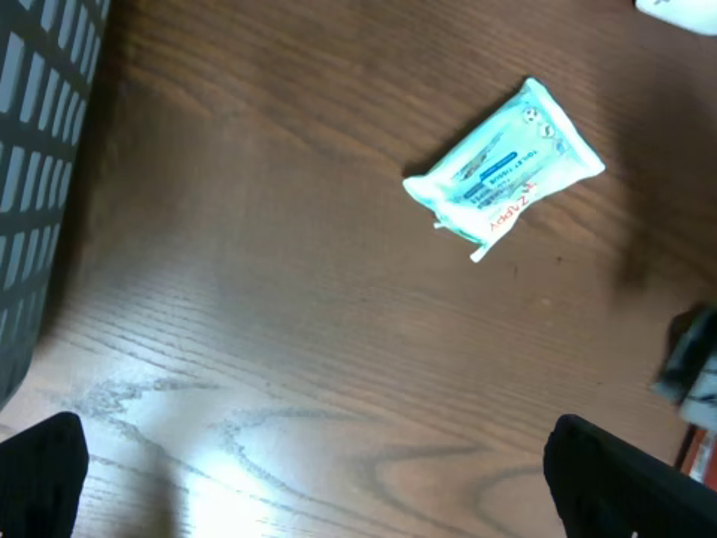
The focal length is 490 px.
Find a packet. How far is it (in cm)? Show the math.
Position in the image: (523, 156)
Edge pixels: (437, 224), (570, 121)
Size in pixels = sqrt((570 - 437)^2 + (224 - 121)^2) = 168 px
Physical size: about 12.1 cm
Distance from the camera = focal length * physical size / size in pixels = 490 * 12.1 / 168 = 35.3 cm
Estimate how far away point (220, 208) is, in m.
0.340
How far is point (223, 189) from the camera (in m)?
0.338
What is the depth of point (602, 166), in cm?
35.2
